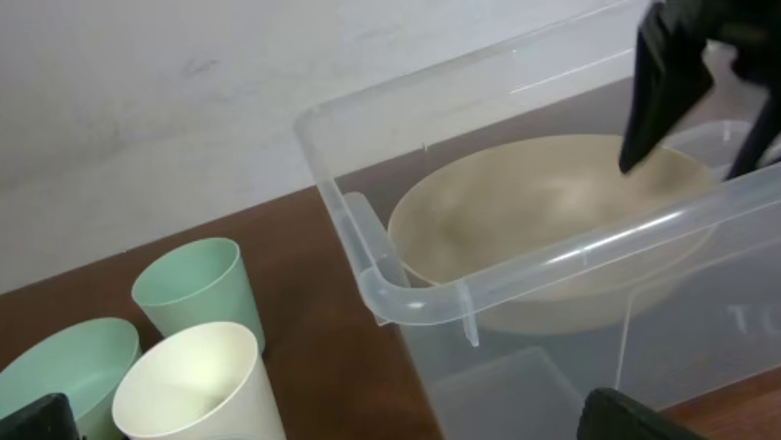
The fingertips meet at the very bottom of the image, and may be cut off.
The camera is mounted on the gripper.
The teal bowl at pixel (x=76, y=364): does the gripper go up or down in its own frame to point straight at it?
In the gripper frame, the vertical direction toward the teal bowl at pixel (x=76, y=364) is down.
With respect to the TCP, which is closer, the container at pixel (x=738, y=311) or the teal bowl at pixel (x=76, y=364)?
Considering the container at pixel (x=738, y=311) and the teal bowl at pixel (x=76, y=364), the one nearest the gripper tips turns out to be the container.
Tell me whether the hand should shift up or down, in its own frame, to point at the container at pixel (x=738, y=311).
In the tool frame, pointing straight at the container at pixel (x=738, y=311) requires the gripper to move down.
